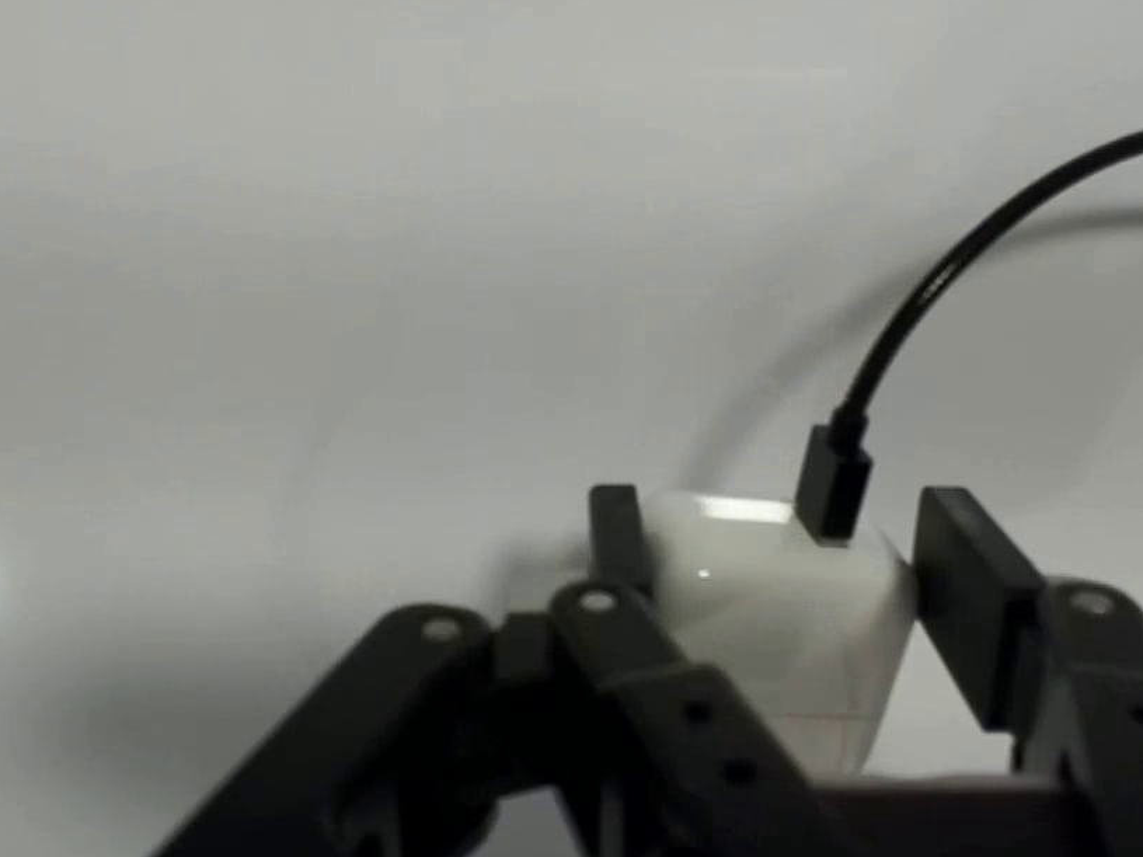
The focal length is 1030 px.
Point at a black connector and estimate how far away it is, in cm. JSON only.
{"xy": [833, 469], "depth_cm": 16.1}
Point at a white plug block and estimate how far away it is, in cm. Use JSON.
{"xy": [784, 609], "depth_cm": 16.0}
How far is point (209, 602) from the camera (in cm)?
24.7
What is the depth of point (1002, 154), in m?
0.215
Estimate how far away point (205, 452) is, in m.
0.237
